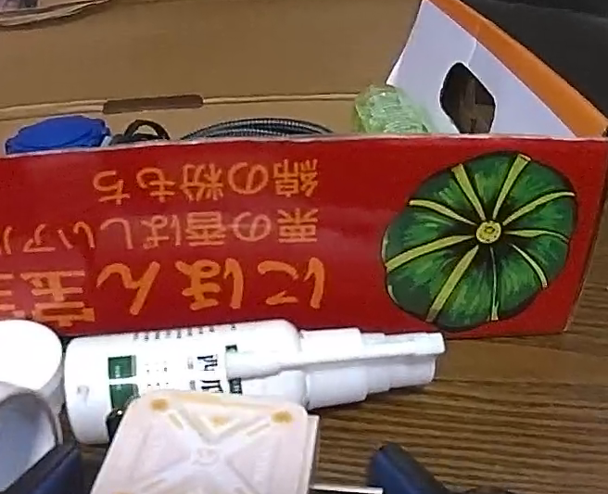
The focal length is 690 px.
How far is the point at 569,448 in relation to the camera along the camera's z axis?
177 millimetres

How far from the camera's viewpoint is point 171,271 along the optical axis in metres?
0.193

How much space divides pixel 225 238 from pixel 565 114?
115mm

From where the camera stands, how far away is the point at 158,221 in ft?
0.602

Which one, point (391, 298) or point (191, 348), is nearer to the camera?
point (191, 348)

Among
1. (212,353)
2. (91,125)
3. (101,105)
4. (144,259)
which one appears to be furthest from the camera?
(101,105)

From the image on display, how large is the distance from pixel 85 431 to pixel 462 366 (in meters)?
0.113

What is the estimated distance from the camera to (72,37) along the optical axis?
0.373 m

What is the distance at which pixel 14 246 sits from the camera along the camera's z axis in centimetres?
18.3

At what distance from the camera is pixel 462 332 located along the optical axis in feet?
0.701

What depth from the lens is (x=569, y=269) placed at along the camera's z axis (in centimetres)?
20.3

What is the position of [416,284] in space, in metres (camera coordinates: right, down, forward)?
(0.033, 0.011, 0.202)

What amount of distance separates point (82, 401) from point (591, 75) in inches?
14.01

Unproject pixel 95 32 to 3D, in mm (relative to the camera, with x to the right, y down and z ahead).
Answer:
(-118, -126, 372)

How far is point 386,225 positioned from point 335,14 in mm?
225

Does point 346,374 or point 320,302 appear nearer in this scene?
point 346,374

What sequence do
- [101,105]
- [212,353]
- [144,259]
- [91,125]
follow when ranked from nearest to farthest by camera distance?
1. [212,353]
2. [144,259]
3. [91,125]
4. [101,105]

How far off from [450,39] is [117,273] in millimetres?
214

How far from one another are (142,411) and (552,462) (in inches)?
4.41

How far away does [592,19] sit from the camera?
0.373m

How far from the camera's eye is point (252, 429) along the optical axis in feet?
0.417

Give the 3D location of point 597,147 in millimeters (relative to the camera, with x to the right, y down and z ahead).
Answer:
(83, -29, 181)

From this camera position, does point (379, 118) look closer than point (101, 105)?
Yes
